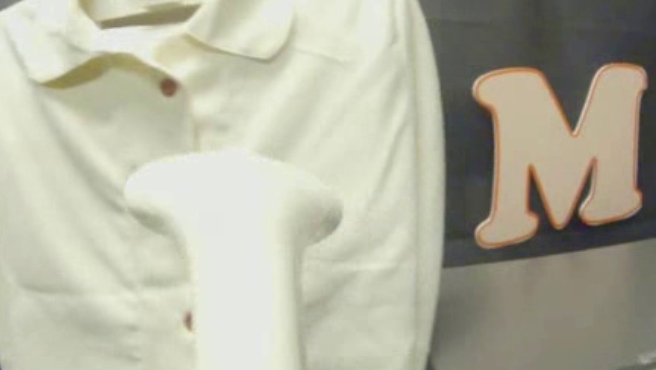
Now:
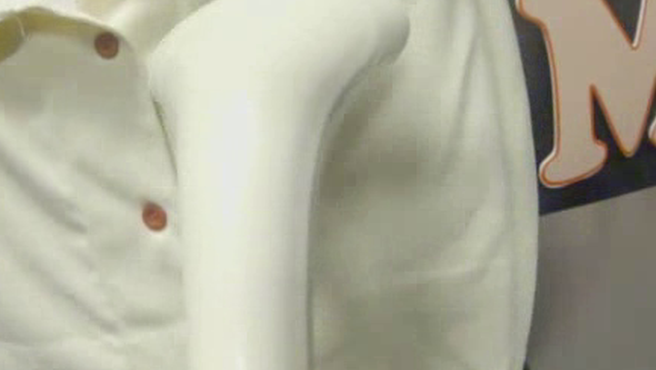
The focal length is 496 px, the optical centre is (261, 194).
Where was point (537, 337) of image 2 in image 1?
[441, 339]
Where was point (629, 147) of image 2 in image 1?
[559, 221]
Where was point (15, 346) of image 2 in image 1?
[46, 296]
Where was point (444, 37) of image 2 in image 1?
[382, 120]
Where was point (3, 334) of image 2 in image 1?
[38, 285]
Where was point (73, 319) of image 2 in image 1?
[98, 277]
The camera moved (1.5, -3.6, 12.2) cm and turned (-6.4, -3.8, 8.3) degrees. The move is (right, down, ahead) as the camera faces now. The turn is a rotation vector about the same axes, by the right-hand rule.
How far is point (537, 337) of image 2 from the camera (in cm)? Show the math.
Same point in image 1: (441, 339)
Lens distortion: too large to triangulate
Depth by eye ≈ 29.7 cm
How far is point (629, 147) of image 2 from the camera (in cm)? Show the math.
Same point in image 1: (559, 221)
Lens distortion: too large to triangulate
Depth by eye ≈ 56.4 cm
